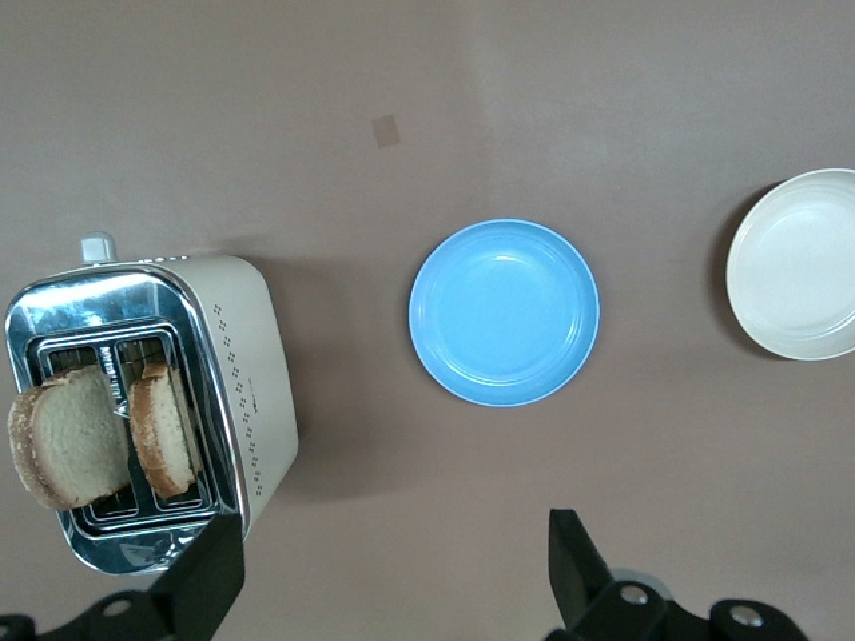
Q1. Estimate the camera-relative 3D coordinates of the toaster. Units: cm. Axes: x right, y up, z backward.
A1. (-16.1, -3.1, -45.2)

